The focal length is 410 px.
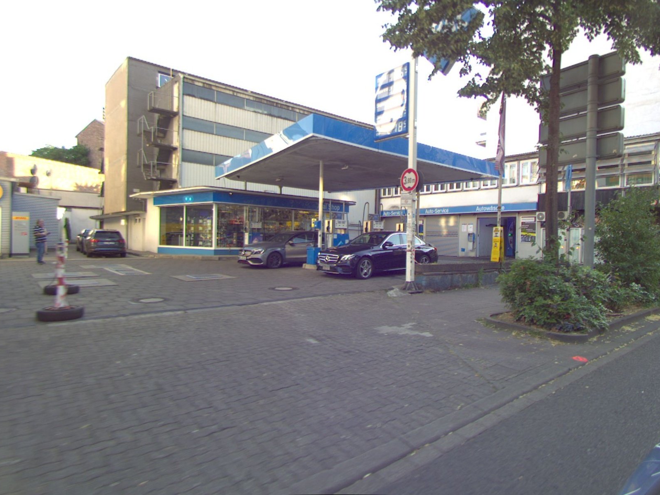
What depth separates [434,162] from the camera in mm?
16405

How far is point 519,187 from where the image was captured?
27750 millimetres

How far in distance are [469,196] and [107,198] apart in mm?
28957

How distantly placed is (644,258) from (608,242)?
0.79 m

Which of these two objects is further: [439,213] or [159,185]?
[439,213]

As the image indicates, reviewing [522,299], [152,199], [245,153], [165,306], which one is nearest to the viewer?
[522,299]

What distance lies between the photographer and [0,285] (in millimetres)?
9755

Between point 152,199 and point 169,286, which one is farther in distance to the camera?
point 152,199

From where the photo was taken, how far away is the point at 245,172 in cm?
1925

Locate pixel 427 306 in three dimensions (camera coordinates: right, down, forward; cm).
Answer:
(205, 119, 853)

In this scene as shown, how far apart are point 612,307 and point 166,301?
8.13m

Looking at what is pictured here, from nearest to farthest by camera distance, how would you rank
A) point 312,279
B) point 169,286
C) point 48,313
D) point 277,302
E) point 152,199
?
point 48,313, point 277,302, point 169,286, point 312,279, point 152,199

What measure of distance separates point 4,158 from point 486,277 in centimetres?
6244

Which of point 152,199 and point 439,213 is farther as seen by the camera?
point 439,213

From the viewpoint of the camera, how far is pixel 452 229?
32.5 metres

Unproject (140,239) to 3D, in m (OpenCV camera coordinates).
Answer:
(-11.98, -0.48, 26.30)

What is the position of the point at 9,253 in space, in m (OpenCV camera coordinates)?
(-15.07, 0.29, 19.68)

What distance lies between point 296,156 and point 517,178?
18.9 meters

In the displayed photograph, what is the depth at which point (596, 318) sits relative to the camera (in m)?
6.69

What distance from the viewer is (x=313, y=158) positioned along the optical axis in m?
15.7

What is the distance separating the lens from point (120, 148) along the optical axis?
1218 inches

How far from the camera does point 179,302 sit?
803cm

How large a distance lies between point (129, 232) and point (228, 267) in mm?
16761
